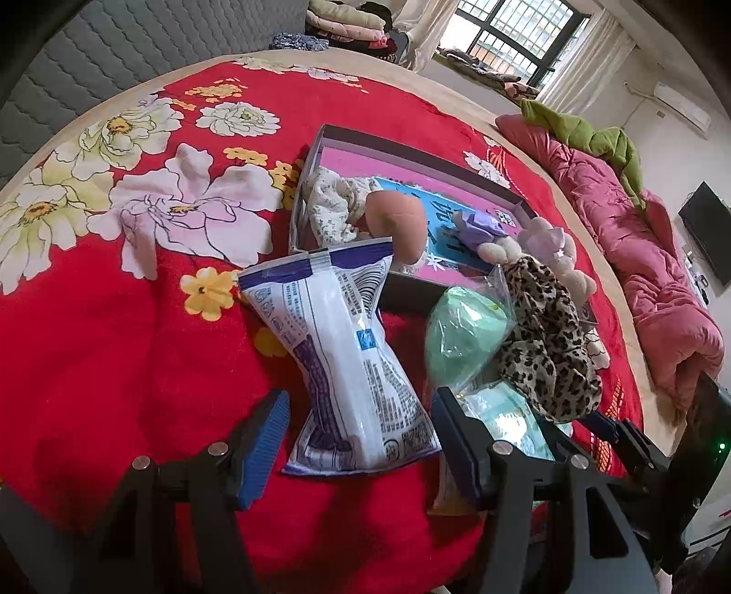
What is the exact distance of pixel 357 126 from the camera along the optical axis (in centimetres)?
33.2

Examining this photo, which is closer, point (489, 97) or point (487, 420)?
point (487, 420)

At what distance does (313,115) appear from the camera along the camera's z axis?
1.010 ft

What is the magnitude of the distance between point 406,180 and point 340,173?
0.268ft

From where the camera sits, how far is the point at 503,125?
32.30 inches

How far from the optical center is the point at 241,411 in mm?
115

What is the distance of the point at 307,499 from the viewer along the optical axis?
0.354ft

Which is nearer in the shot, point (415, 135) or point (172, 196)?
point (172, 196)

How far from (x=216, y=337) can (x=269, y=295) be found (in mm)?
33

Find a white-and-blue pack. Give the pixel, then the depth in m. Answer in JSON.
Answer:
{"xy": [347, 366], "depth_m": 0.104}

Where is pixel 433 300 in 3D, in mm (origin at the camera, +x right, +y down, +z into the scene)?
(43, -11, 167)

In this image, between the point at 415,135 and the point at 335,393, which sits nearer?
the point at 335,393

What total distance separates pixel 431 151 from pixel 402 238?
12.38 inches

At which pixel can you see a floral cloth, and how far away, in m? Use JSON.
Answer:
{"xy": [334, 206], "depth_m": 0.161}

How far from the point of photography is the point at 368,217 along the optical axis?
17.0cm

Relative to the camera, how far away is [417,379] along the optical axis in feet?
0.511

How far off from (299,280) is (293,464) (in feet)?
0.277

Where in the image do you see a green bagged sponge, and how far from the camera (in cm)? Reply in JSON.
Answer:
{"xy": [462, 338], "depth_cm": 12.8}

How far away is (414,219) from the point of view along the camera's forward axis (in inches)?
6.46

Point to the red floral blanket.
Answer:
(114,320)

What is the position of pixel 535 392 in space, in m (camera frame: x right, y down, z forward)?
(0.103, 0.043, 0.140)
